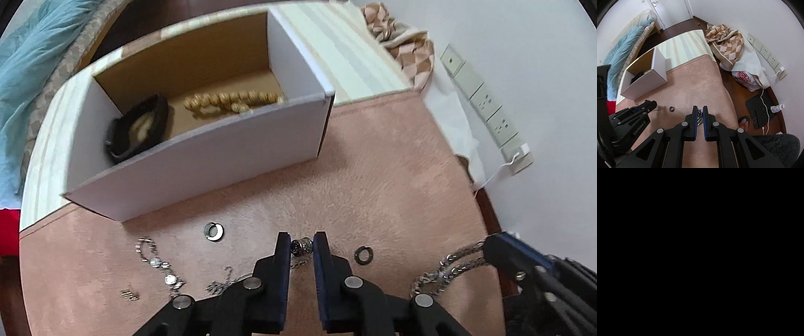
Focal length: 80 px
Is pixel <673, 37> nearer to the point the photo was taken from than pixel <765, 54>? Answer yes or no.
Yes
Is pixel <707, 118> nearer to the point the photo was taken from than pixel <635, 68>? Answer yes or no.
Yes
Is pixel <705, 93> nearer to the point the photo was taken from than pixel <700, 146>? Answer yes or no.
No
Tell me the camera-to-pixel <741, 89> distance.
602 mm
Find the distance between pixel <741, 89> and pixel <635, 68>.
711 mm
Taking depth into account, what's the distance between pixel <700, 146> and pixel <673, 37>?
460 mm
